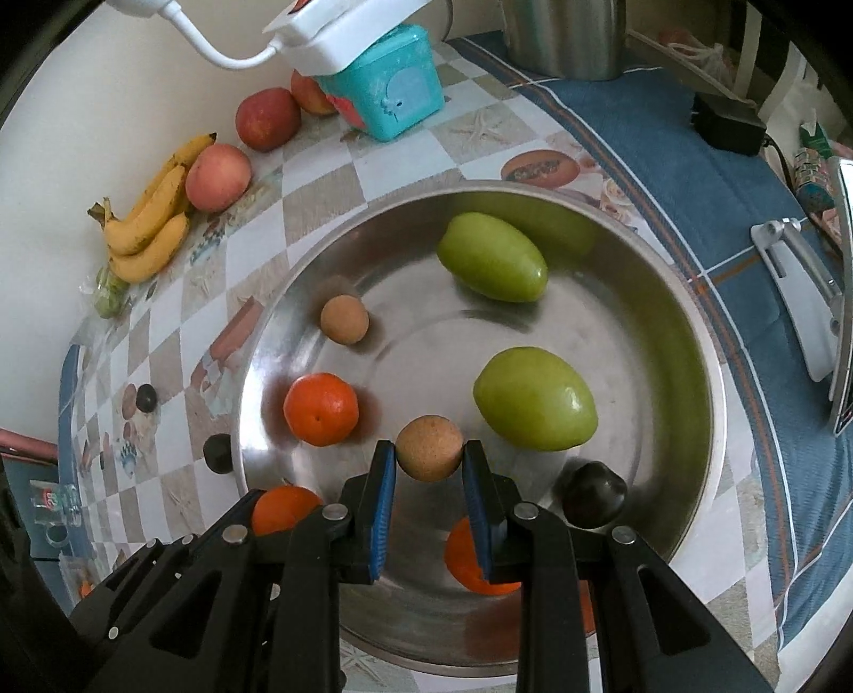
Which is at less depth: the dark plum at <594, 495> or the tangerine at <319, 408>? The dark plum is nearer the lens.
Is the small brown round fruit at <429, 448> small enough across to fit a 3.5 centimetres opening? yes
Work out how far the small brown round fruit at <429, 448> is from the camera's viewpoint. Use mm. I'd say 113 millimetres.
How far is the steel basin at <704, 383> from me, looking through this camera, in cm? I'd estimate 9.7 centimetres.
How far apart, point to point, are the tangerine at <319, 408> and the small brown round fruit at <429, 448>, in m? Roughly 0.061 metres.
